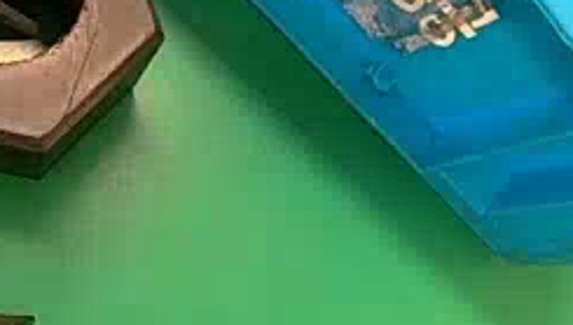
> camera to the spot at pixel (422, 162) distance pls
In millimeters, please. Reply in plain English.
The camera sees the spot at pixel (422, 162) at a depth of 231 millimeters.
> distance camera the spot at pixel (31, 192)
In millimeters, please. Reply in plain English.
From the viewpoint of this photo, the spot at pixel (31, 192) is 168 millimeters away.
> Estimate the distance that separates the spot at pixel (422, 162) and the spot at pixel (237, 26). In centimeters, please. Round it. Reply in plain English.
Taking depth into account, the spot at pixel (422, 162) and the spot at pixel (237, 26) are 10 centimeters apart.
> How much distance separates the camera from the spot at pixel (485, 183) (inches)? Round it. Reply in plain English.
Measured from the camera, the spot at pixel (485, 183) is 9 inches away.
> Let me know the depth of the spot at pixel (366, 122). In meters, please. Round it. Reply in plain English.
The spot at pixel (366, 122) is at a depth of 0.24 meters.
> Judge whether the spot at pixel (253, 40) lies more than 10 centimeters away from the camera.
yep
